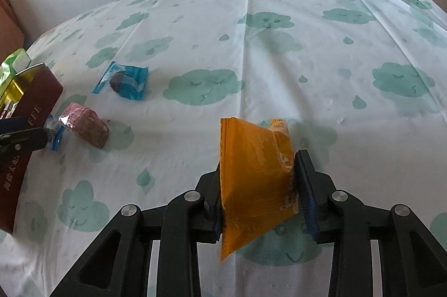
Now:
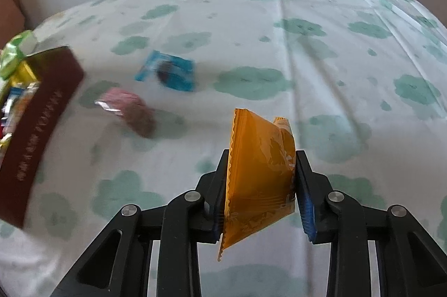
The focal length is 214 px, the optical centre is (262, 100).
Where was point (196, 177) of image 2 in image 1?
[136, 189]
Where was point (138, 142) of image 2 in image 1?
[94, 153]
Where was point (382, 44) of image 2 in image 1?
[362, 31]
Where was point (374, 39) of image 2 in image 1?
[353, 26]
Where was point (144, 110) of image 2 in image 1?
[95, 122]
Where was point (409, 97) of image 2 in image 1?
[392, 90]
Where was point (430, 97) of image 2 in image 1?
[420, 88]
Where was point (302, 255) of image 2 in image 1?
[234, 282]
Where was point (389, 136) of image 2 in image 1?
[360, 141]
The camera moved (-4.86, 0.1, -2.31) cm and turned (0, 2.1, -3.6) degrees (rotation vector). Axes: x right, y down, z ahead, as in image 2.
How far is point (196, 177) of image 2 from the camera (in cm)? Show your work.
In image 1: (136, 189)
Lens distortion: too large to triangulate
Depth ~ 14.0 cm
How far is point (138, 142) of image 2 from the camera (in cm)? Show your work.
In image 1: (94, 153)
Lens distortion: too large to triangulate
Depth ~ 15.6 cm
